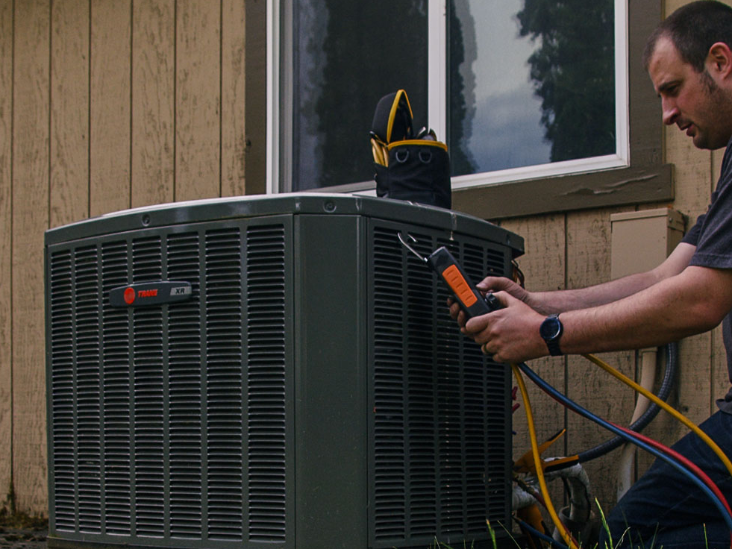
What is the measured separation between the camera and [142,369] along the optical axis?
95.5 inches

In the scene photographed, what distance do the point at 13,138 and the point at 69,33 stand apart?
514mm

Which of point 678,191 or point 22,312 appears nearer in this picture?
point 678,191

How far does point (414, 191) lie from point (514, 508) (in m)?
0.88

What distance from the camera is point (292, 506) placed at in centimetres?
220

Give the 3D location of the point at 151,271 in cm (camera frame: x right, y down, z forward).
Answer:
(-48, 0, 243)

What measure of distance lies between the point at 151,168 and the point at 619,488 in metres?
2.24

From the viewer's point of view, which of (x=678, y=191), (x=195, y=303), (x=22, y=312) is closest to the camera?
(x=195, y=303)

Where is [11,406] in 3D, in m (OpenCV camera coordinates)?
(-1.44, 0.55, 4.45)

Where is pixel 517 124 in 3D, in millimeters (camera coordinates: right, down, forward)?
(480, -476, 3295)

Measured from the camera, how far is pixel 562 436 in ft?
9.95

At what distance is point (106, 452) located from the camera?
97.8 inches

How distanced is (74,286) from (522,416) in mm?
1372

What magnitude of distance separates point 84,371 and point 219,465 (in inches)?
18.4

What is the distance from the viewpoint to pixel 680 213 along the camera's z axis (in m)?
2.84

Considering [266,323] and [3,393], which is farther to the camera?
[3,393]

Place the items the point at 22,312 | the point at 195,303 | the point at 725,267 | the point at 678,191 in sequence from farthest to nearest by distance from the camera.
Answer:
the point at 22,312 > the point at 678,191 > the point at 195,303 > the point at 725,267

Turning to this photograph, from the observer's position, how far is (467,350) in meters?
2.48

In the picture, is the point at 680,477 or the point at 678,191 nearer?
the point at 680,477

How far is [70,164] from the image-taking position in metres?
4.40

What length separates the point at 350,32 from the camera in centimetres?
376

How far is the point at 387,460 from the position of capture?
2.27m

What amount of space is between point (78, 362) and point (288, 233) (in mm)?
658
